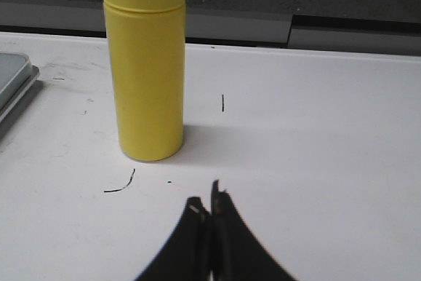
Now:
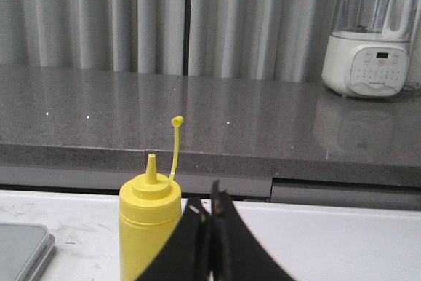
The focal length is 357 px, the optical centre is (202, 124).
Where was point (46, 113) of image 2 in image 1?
out of view
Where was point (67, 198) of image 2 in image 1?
[54, 39]
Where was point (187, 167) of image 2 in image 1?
[191, 1]
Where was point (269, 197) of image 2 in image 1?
[286, 43]
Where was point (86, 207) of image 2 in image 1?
[76, 47]
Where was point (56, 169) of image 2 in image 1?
[37, 4]
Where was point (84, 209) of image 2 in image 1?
[74, 49]
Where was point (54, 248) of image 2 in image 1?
[40, 82]
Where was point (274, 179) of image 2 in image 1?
[294, 19]
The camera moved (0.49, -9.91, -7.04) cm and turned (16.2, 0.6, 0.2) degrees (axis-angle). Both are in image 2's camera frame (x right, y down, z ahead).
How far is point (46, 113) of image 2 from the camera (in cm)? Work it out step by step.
Same point in image 1: out of view, so can't triangulate
Estimated depth ≈ 75.5 cm
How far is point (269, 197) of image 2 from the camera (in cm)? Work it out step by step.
Same point in image 1: (286, 43)
Lens distortion: small
Corrected for the turn = (286, 43) rotated by (-16.2, -0.6, -0.2) degrees = (280, 145)
Shift in y = 145 - 197 = -52 px
Pixels from centre = 145 - 124 = 21 px
Depth = (focal length × move down - pixels from centre × move ahead) / shift = (357 × (-9.91) - 21 × (-7.04)) / (-52) = (-3537.87 - (-147.84)) / (-52) = -3390.03 / (-52) = 65.2 cm
